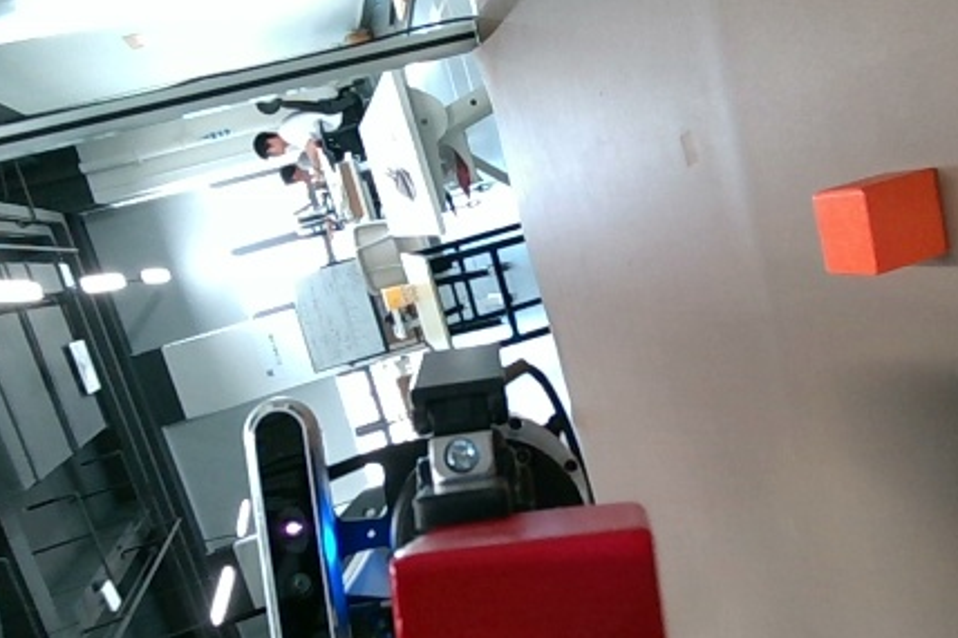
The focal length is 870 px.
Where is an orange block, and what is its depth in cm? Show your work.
Position in the image: (880, 222)
Opposite edges: (873, 178), (888, 269)
Size in the image = sqrt((888 - 873)^2 + (269 - 178)^2) = 92 px
Physical size ≈ 5.0 cm
Distance from the camera = focal length * physical size / size in the image = 870 * 5.0 / 92 = 47.3 cm
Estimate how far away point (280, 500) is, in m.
0.360
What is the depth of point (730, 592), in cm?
100.8
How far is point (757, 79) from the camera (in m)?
0.625
